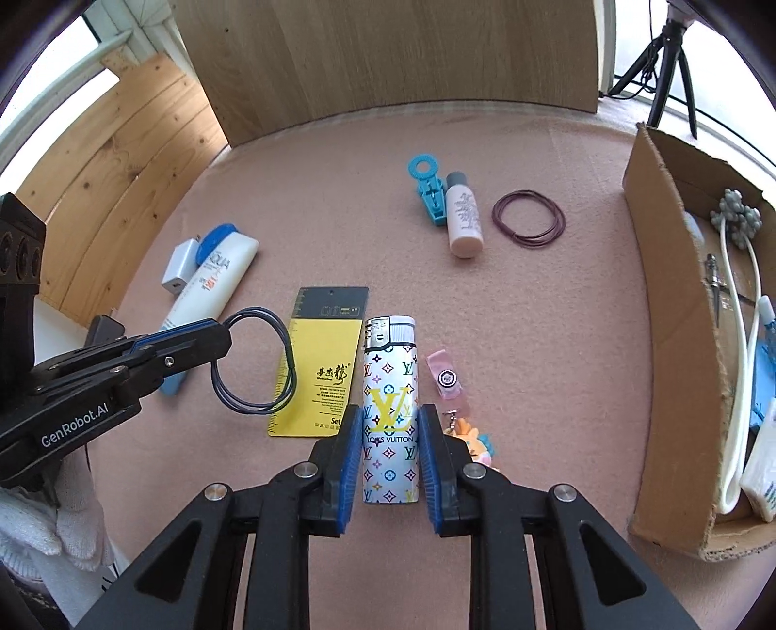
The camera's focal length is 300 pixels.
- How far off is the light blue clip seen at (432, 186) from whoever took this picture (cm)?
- 18.2 cm
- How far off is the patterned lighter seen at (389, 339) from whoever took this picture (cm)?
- 12.7 cm
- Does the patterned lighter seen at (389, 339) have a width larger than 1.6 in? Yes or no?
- No
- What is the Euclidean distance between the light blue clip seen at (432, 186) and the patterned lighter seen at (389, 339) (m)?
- 0.119 m
